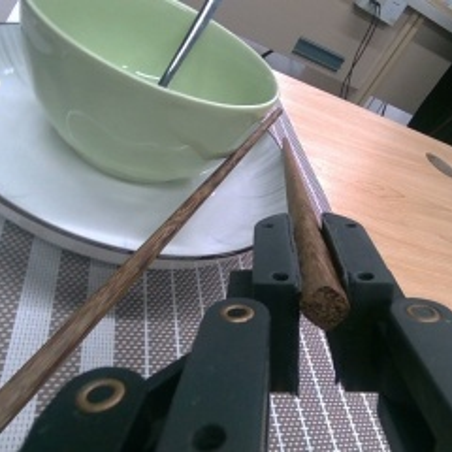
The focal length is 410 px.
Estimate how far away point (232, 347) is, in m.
0.062
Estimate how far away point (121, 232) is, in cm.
18.2
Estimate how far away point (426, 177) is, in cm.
46.0
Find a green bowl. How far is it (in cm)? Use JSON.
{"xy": [151, 132], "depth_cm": 16.7}
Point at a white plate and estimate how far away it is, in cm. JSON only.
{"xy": [93, 211], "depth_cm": 18.3}
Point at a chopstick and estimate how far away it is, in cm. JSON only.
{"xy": [322, 298], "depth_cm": 7.8}
